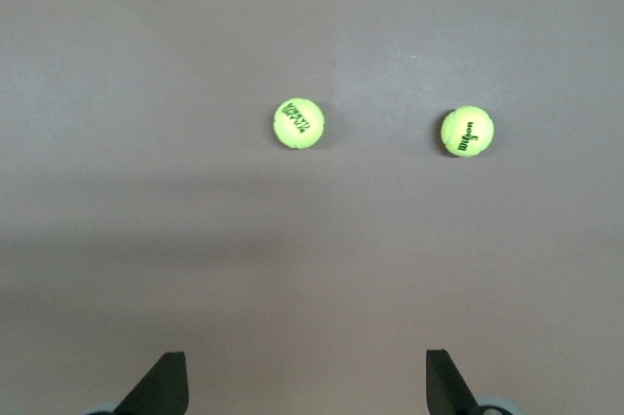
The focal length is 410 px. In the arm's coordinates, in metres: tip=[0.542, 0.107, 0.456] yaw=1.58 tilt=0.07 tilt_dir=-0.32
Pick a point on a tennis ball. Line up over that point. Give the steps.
Tennis ball: pixel (300, 118)
Where the gripper would land: (330, 193)
Gap right in the picture ~ -0.037 m
Gap up in the picture ~ 0.108 m
Picture right, in the arm's axes = (cos(yaw), sin(yaw)) = (cos(1.58), sin(1.58)) = (-0.009, 1.000)
Picture up, in the arm's axes = (-sin(yaw), cos(yaw)) = (-1.000, -0.009)
Move = gap right * picture right + gap up * picture up = -0.037 * (-0.009, 1.000) + 0.108 * (-1.000, -0.009) = (-0.108, -0.038) m
Target = tip + move = (0.542, 0.107) + (-0.108, -0.038) = (0.434, 0.069) m
Distance to move = sqrt((-0.108)**2 + (-0.038)**2) = 0.114 m
Lined up before the move (within 0.02 m)? 0.114 >= 0.02, so no
